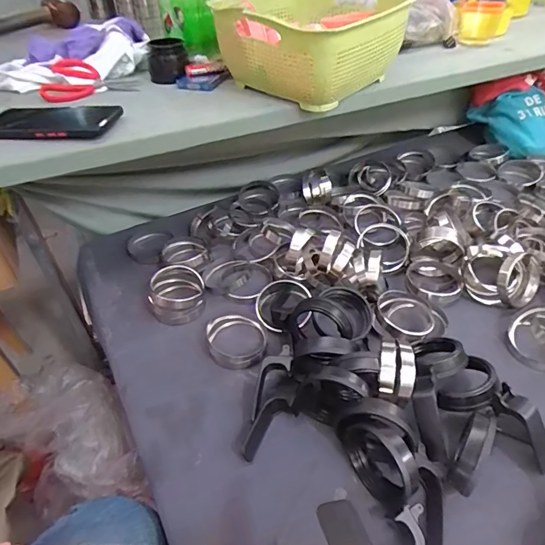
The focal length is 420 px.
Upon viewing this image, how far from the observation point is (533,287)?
0.54m

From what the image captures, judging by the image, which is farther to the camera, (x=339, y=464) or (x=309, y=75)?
(x=309, y=75)

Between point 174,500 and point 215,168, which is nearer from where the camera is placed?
point 174,500

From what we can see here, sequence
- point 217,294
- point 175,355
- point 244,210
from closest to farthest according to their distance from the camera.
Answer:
1. point 175,355
2. point 217,294
3. point 244,210

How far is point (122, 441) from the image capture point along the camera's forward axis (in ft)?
2.65

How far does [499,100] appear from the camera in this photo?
0.83m

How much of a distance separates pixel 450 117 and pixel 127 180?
27.39 inches

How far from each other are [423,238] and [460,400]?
9.00 inches

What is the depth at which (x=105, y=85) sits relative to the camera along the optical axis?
0.66 metres

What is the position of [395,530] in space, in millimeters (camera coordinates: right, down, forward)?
(105, 221, 361)

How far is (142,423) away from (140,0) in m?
0.85

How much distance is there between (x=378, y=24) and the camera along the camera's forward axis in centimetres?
53.1

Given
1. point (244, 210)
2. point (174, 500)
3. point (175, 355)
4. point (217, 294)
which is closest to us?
point (174, 500)

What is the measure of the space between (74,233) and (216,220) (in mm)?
228

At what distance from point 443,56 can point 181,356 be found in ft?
2.27

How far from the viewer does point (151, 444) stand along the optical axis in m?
0.43

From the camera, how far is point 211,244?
666 mm

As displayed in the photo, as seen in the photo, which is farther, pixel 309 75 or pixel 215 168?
pixel 215 168

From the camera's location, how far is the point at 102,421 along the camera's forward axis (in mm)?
818

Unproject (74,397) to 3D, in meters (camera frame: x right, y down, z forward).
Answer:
(-0.379, 0.240, 0.808)

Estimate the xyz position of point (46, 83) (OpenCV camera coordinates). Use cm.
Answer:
(-35.6, -29.8, 66.3)

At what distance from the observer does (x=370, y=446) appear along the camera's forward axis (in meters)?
0.41

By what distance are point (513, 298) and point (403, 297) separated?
0.14 metres
